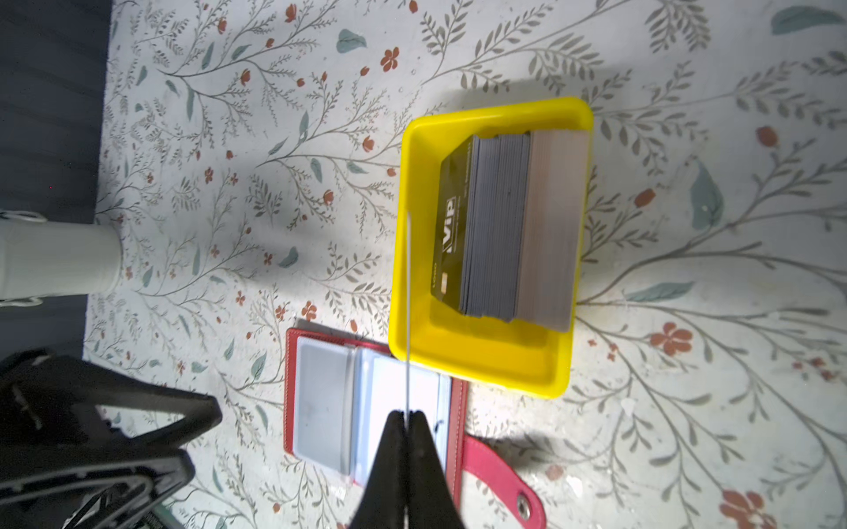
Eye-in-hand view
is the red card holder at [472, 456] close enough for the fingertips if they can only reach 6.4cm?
No.

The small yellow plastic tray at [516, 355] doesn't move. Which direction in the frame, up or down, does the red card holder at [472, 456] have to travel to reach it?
Up.

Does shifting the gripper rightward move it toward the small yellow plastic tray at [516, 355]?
Yes.

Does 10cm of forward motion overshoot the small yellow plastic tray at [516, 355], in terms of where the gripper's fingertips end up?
Yes.

